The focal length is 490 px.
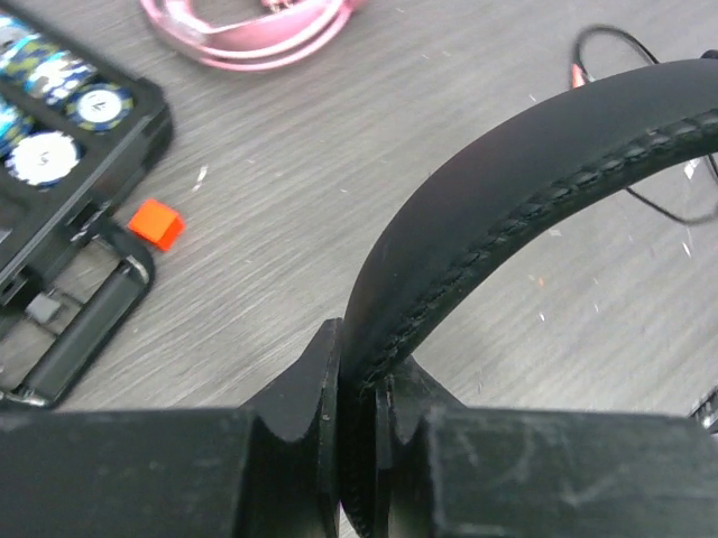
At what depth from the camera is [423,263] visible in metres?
0.08

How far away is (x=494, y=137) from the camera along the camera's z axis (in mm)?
89

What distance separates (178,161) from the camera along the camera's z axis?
1.270 ft

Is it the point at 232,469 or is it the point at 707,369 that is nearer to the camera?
the point at 232,469

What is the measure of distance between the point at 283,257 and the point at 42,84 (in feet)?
0.66

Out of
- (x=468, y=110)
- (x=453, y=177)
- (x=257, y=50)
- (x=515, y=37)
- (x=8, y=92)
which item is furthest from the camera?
(x=515, y=37)

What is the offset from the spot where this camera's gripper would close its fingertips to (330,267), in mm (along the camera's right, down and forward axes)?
(-21, -20, 227)

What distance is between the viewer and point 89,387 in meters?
0.33

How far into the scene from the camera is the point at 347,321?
0.321 ft

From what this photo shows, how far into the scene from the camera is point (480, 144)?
9.1 cm

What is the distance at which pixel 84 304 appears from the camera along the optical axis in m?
0.32

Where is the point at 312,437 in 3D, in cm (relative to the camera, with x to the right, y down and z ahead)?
(-0.7, 2.4, 6.9)

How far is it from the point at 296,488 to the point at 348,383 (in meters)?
0.04

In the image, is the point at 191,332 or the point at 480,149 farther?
the point at 191,332

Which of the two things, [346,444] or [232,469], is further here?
[346,444]

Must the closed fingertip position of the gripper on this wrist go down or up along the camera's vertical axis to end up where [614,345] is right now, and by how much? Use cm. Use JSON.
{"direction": "down", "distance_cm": 4.3}

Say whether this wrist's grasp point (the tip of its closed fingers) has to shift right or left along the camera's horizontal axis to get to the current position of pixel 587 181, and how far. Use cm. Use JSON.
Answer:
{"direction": "right", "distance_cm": 3.6}

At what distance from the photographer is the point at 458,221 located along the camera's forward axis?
0.08 meters

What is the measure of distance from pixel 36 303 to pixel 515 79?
1.434ft

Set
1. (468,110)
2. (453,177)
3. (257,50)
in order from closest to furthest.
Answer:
(453,177) → (257,50) → (468,110)

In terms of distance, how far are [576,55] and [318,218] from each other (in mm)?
317

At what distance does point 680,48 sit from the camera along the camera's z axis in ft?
1.65

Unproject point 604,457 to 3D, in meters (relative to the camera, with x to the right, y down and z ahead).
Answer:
(0.017, 0.013, 0.032)

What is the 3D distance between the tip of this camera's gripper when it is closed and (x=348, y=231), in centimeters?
24.3

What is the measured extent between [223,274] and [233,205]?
0.06m

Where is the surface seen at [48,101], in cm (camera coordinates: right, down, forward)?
(-21.1, -11.4, 33.0)

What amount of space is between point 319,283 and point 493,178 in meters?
0.30
